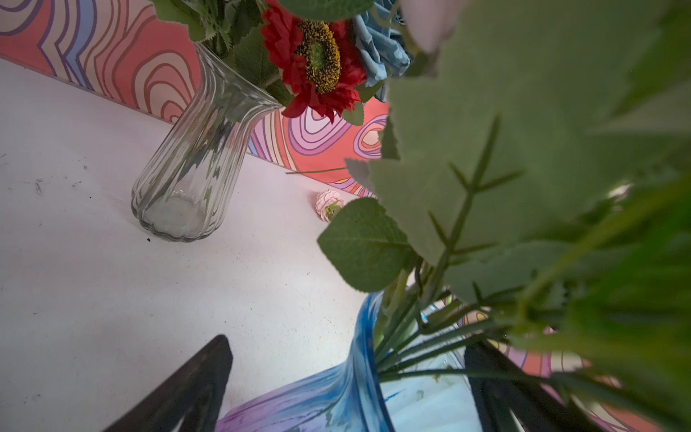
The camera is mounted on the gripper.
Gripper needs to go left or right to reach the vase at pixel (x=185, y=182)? left
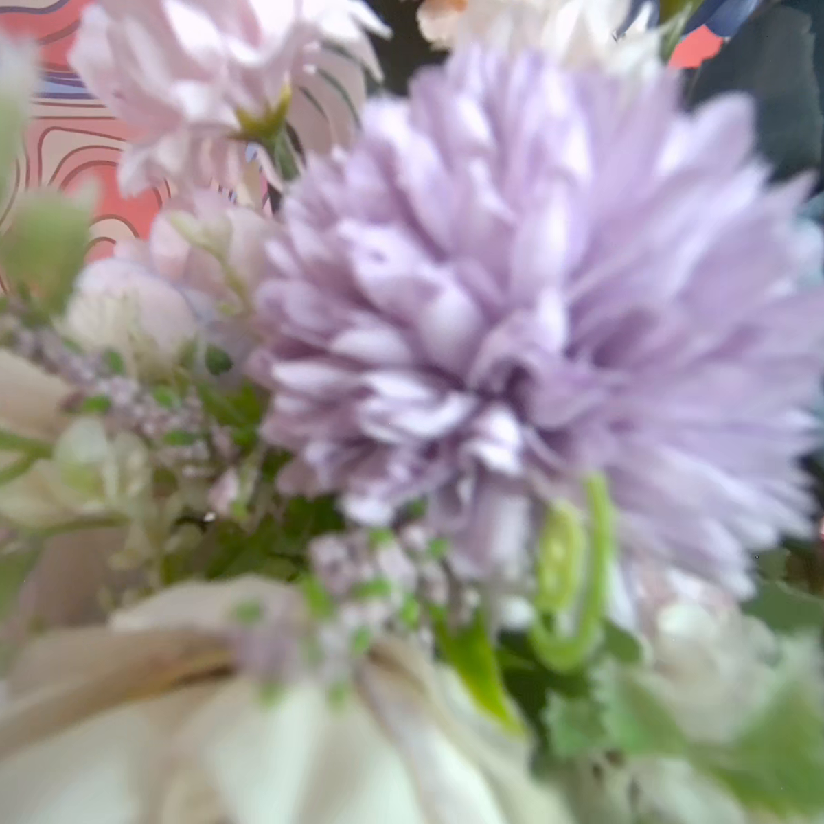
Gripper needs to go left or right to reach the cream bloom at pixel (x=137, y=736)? left
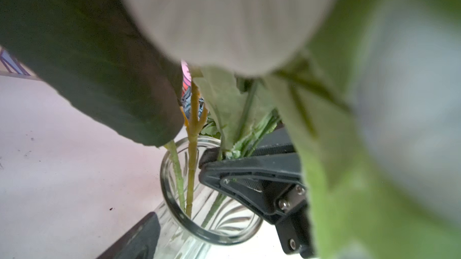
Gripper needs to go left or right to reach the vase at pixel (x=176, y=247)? left
